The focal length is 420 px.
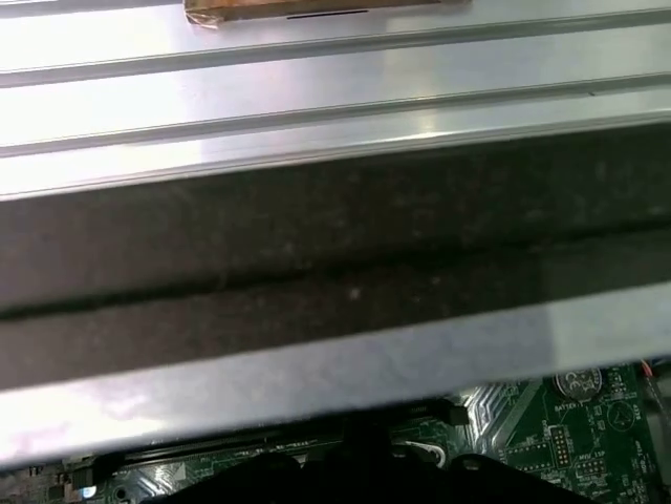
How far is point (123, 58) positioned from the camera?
21.5 centimetres

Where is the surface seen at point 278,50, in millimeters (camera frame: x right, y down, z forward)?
(-30, -110, 220)

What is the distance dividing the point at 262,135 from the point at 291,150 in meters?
0.017

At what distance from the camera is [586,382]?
174mm

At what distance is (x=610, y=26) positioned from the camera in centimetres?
23.5

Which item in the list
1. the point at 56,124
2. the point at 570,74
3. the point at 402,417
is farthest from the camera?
the point at 570,74

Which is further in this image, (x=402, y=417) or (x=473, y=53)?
(x=473, y=53)

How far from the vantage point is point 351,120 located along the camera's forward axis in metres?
0.219

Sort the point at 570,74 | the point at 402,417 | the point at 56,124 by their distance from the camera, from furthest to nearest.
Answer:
the point at 570,74 → the point at 56,124 → the point at 402,417

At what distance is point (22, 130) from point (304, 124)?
0.142 m

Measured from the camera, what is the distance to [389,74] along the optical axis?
0.223m

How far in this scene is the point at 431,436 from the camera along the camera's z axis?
0.566 ft

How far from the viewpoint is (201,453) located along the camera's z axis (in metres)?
0.166

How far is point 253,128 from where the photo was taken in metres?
0.214

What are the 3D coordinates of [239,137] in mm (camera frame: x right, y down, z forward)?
(-49, -62, 213)

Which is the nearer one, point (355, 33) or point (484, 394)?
point (484, 394)

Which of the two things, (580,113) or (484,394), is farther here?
(580,113)

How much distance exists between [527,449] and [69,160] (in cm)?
25.3

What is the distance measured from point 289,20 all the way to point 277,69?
0.096 feet

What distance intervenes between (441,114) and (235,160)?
4.41 inches

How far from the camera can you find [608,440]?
6.95 inches

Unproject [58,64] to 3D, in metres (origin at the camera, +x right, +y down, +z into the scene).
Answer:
(-0.143, -0.100, 0.212)

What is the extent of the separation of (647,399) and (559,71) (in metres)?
0.173
